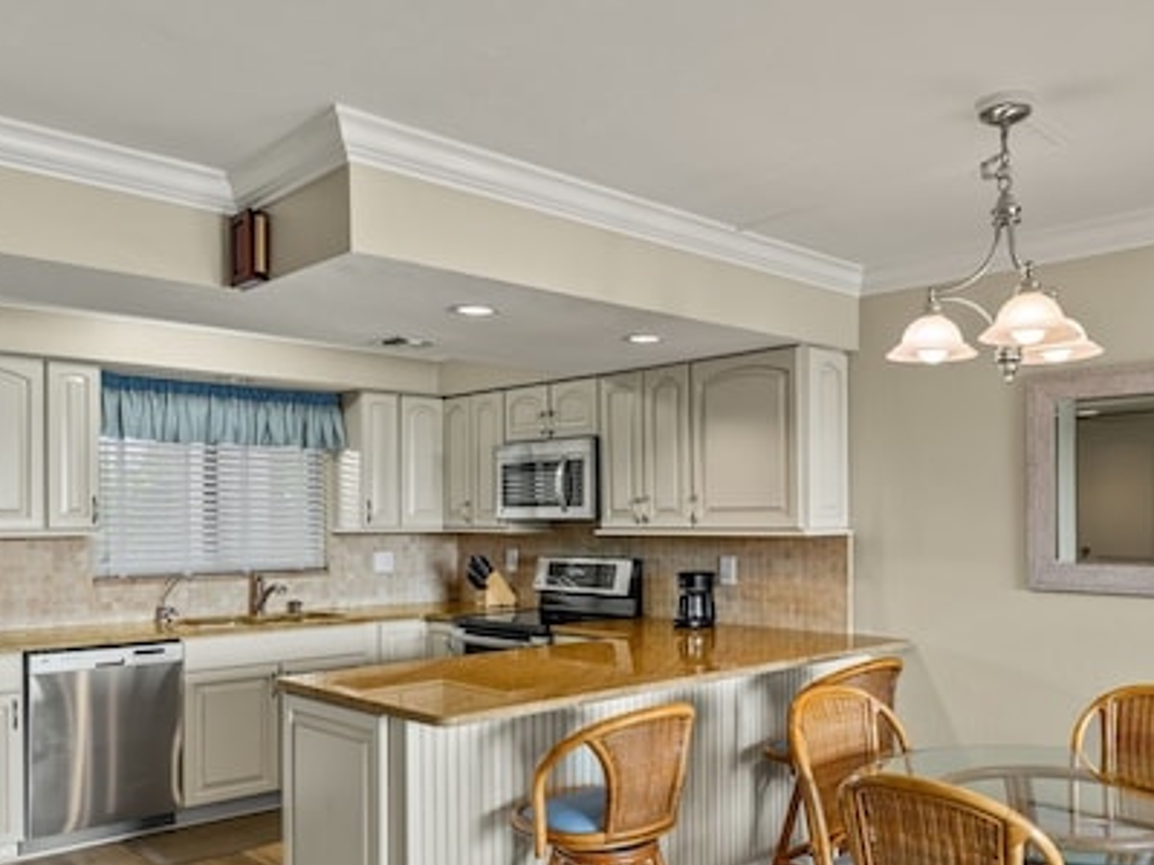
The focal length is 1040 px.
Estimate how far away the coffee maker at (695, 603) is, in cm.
473.8
